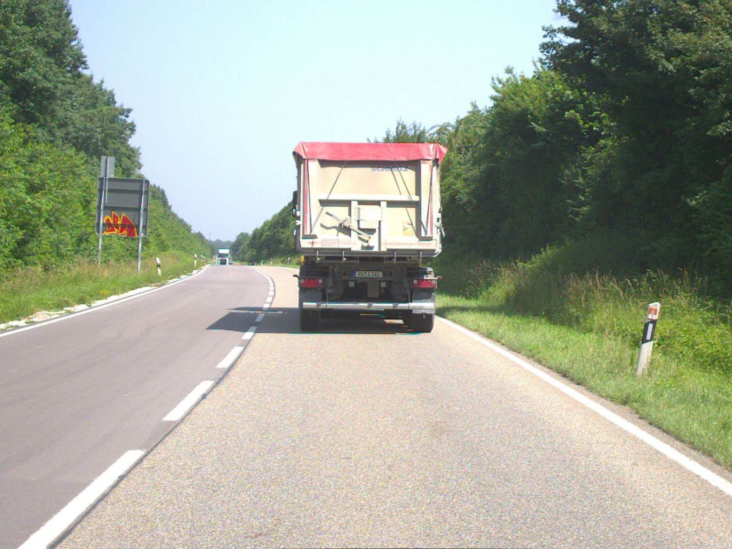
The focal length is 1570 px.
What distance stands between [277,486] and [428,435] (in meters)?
2.83

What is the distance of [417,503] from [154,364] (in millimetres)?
10784

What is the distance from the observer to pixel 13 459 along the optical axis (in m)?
11.2

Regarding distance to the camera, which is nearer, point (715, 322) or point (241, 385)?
point (241, 385)

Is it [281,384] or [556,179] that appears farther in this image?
[556,179]

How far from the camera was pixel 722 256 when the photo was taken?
31831 mm

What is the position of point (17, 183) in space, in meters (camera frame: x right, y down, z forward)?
(-10.60, -2.76, 47.93)

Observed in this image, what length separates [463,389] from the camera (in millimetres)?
16990

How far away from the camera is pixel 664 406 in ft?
46.9

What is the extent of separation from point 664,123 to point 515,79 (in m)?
18.0

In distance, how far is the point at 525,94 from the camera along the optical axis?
4893cm

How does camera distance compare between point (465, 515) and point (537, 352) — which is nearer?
point (465, 515)

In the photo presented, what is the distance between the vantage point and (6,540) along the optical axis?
824cm

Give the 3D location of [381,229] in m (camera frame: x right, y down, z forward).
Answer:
(0.27, -0.76, 26.63)

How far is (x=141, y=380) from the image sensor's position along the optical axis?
57.3ft

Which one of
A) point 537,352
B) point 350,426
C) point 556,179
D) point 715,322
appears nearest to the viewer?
point 350,426

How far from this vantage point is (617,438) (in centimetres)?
1266

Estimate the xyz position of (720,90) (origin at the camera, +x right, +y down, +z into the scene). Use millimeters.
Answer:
(6905, -3559, 30420)

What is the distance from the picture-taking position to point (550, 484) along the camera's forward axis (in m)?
10.2

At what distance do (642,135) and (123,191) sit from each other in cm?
3665

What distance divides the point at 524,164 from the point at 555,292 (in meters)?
14.7

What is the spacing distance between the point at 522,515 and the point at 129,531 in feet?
7.33

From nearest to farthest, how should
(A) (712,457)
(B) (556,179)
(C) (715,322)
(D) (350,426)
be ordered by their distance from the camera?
(A) (712,457), (D) (350,426), (C) (715,322), (B) (556,179)
